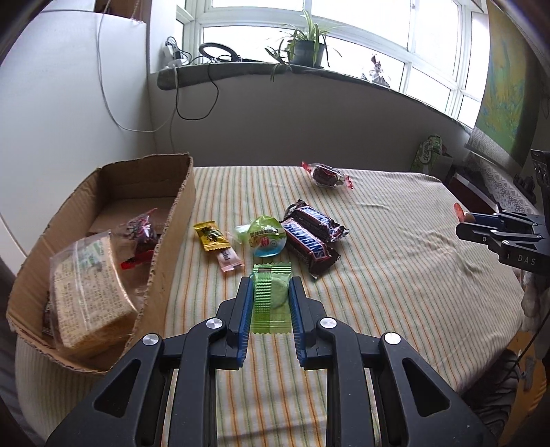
1. For this image, is the camera closer to pixel [168, 189] or not, when compared with pixel [249, 257]?
no
2. Find the distance between pixel [200, 186] and the camera. Answer in a sentence.
Measured from the camera, pixel [200, 186] is 30.5 centimeters away.
3. How far is it from pixel [449, 188] over to pixel [432, 232]? Answer in a sentence.
Measured in 3D, the distance from pixel [449, 188] to pixel [432, 232] is 71.4 centimeters.
4. For pixel [432, 232] and pixel [396, 161], which is farther from the camera? Answer in a sentence.
Between pixel [432, 232] and pixel [396, 161], the more distant from the lens is pixel [396, 161].
5. Please compute the straight-line distance between pixel [168, 189] and pixel [396, 161]. Answer in a sentence.
The distance from pixel [168, 189] to pixel [396, 161] is 92.6 centimeters.
6. If I'm looking through this camera, how far away is pixel [295, 145]? Answer in a sentence.
The depth of pixel [295, 145] is 72.1 centimeters.
7. From this vantage point, how far off is pixel [449, 188]? Answer in a sentence.
The distance from the camera to pixel [449, 188] comes out to 68.9 centimeters.
8. How far is pixel [249, 257] from pixel [200, 186]? Answer in a sentence.
Pixel [249, 257] and pixel [200, 186] sit about 15.3 centimeters from each other.
